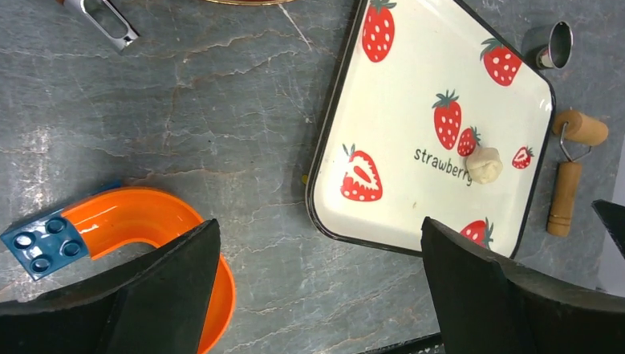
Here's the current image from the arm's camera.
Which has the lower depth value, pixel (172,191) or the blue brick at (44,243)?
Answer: The blue brick at (44,243) is closer.
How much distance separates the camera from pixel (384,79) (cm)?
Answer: Roughly 33.0 centimetres from the viewpoint.
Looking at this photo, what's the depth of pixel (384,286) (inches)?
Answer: Its depth is about 14.5 inches.
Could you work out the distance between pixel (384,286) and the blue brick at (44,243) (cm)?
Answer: Straight line: 29.6 centimetres.
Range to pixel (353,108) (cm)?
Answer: About 31.7 centimetres from the camera.
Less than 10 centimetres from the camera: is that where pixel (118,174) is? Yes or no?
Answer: no
